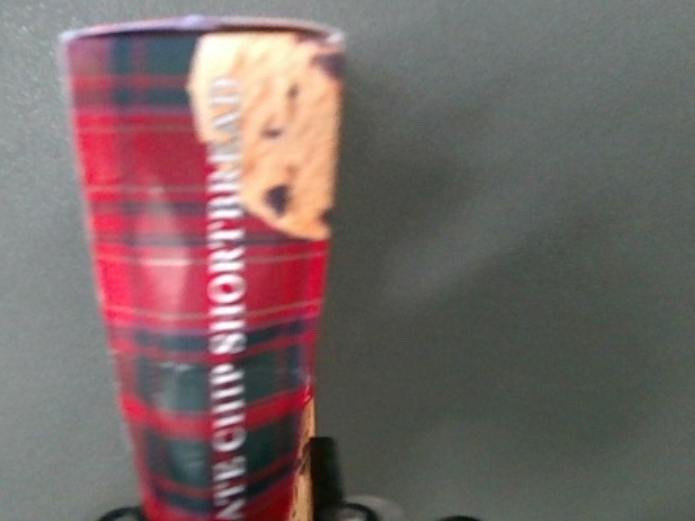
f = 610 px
Find the depth of the plaid carton at (209, 276).
=> 9.3 centimeters.
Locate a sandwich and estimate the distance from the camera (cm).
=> I can't tell, because I don't see any sandwich.
